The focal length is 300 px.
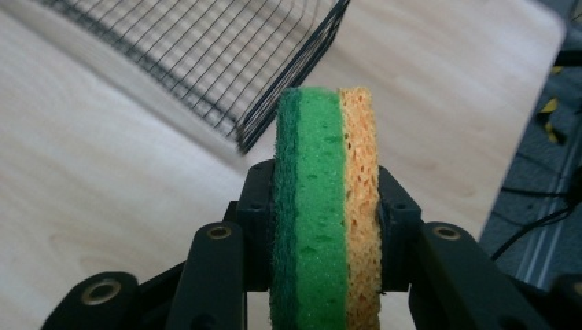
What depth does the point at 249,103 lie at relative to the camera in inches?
10.36

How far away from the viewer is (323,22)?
8.20 inches

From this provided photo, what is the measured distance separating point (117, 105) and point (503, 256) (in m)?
1.204

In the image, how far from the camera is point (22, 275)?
21.4 cm

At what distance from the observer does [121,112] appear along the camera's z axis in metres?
0.249

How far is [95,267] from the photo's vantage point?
0.220 metres

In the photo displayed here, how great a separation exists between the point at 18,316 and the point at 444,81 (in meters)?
0.401

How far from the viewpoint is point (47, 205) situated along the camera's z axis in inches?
8.87

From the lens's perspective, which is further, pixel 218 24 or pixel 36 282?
pixel 218 24

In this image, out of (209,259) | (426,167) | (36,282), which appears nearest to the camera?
(209,259)

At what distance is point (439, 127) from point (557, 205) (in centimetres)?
114.7

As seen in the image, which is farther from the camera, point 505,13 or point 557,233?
point 557,233

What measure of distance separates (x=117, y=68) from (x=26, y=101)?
74 mm

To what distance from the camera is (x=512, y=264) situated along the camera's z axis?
3.280 feet

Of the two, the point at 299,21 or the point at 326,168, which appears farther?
the point at 299,21

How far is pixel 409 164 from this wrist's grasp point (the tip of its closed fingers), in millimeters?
186

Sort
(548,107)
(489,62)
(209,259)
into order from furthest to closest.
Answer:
1. (548,107)
2. (489,62)
3. (209,259)

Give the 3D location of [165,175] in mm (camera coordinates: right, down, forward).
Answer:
(-101, 8, 241)

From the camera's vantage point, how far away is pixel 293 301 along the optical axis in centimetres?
6.9

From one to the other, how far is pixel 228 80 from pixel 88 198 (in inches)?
5.85

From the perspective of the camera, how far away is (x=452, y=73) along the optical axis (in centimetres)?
29.8

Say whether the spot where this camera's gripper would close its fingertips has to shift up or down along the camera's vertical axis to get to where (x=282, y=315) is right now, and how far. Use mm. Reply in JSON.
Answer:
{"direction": "down", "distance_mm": 27}

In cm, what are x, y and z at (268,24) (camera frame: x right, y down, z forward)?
(-2.1, -13.6, 28.6)

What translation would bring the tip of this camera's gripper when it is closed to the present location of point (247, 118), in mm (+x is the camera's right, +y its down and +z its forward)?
(-38, -41, 96)

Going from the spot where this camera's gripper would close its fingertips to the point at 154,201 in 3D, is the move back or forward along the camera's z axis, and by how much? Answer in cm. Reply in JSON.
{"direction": "forward", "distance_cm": 12.4}

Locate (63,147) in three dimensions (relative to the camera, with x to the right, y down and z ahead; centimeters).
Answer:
(-18.1, -1.4, 23.6)

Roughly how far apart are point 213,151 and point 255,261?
183 mm
